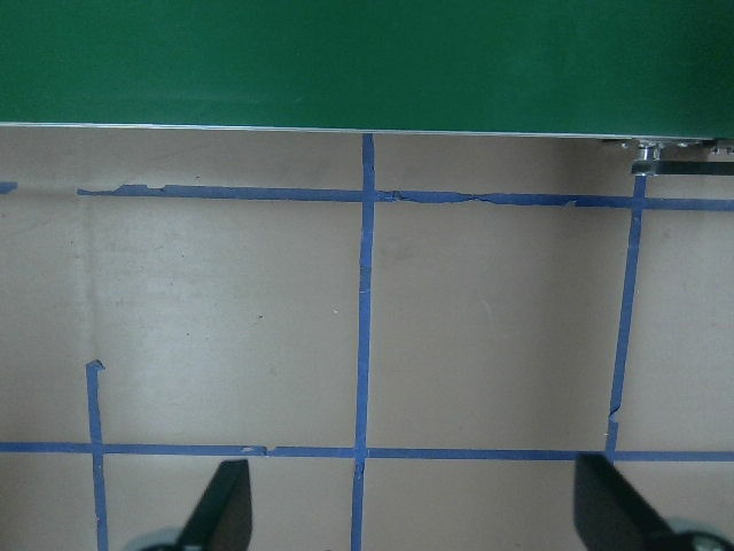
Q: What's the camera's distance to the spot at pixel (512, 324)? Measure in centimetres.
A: 48.4cm, roughly.
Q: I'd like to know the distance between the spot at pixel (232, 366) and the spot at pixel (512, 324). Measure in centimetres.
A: Around 25.8cm.
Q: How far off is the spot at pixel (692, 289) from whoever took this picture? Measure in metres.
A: Maybe 0.483m.
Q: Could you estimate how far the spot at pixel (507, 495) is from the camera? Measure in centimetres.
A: I'd say 51.1cm.
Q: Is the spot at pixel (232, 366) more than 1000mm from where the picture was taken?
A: no
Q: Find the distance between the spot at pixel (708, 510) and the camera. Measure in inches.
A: It's about 20.5in away.
